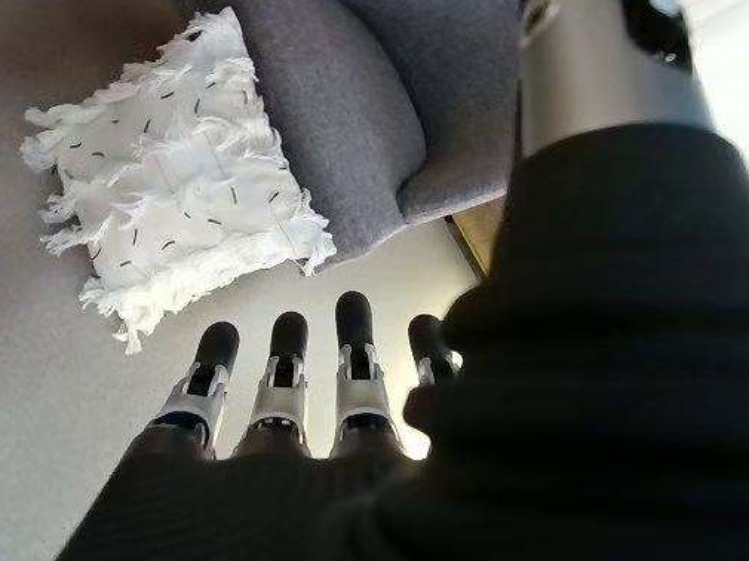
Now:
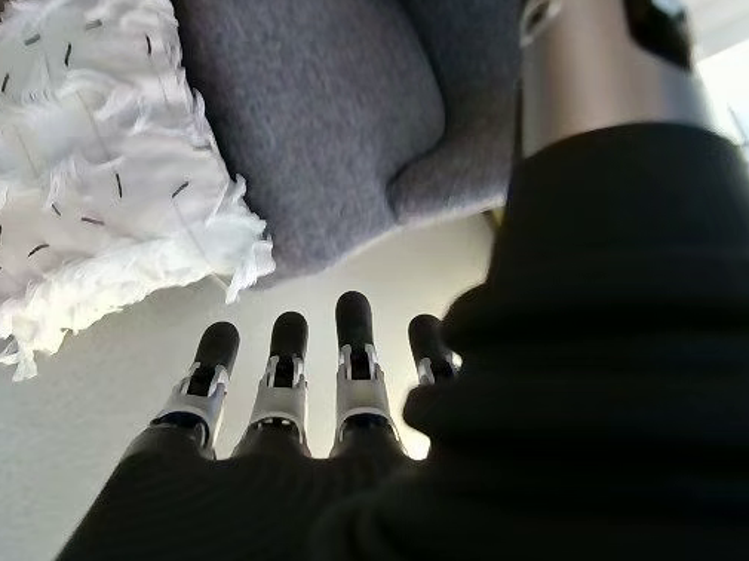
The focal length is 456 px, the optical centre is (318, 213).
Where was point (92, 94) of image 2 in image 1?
[214, 133]
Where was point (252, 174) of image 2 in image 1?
[312, 187]
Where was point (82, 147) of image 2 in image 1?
[207, 170]
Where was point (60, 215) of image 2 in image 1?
[190, 218]
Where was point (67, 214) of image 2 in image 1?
[196, 217]
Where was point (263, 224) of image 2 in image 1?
[326, 221]
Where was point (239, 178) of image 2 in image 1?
[305, 190]
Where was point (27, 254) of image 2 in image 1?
[158, 249]
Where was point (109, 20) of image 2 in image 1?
[220, 80]
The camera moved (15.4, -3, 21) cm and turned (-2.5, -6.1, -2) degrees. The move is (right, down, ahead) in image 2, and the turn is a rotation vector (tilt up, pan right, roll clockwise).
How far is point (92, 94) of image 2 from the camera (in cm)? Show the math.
Match in image 1: (214, 133)
Lens distortion: small
With the camera's turn undone = (214, 133) rotated by (2.5, 6.1, 2) degrees = (267, 111)
Parallax in x = 267 − 92 = 175 px
Pixels from centre = 267 − 318 = -51 px
Depth = (focal length × move right − pixels from centre × move ahead) / parallax = (456 × 15.4 − (-51) × 21) / 175 = (7022.4 − (-1071)) / 175 = 8093.4 / 175 = 46.2 cm
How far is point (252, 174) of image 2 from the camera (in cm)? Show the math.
Match in image 1: (312, 187)
Lens distortion: small
With the camera's turn undone = (312, 187) rotated by (2.5, 6.1, 2) degrees = (362, 167)
Parallax in x = 362 − 252 = 110 px
Pixels from centre = 362 − 318 = 44 px
Depth = (focal length × move right − pixels from centre × move ahead) / parallax = (456 × 15.4 − 44 × 21) / 110 = (7022.4 − 924) / 110 = 6098.4 / 110 = 55.4 cm
